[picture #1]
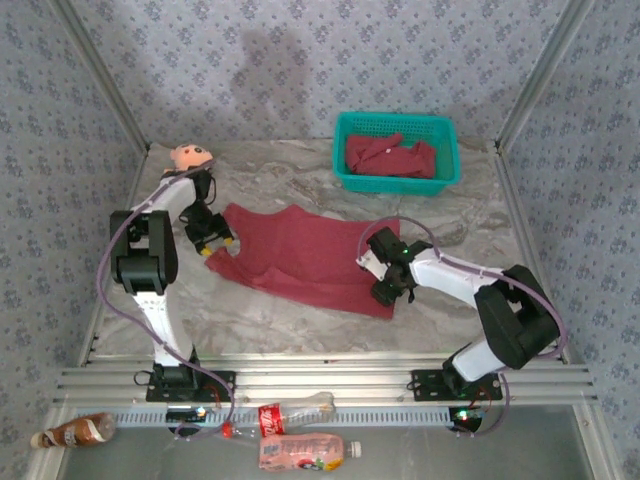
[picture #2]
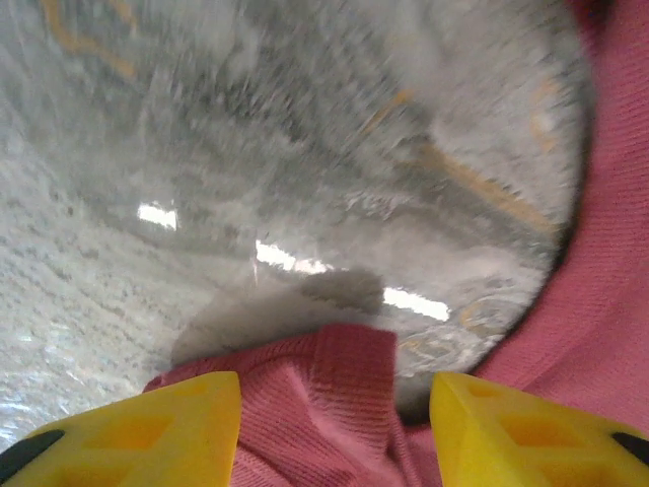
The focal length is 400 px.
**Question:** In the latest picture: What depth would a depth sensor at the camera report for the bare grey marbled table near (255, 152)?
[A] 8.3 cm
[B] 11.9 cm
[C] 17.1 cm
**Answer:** A

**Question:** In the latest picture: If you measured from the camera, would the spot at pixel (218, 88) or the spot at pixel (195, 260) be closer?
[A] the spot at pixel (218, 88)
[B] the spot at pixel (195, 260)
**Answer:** A

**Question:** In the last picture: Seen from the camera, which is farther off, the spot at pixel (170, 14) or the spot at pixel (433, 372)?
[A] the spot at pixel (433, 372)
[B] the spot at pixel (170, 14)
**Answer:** A

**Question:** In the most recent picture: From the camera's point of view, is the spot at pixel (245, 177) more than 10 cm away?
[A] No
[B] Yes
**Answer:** A

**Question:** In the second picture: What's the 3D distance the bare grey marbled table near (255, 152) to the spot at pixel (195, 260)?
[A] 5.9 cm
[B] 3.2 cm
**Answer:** B

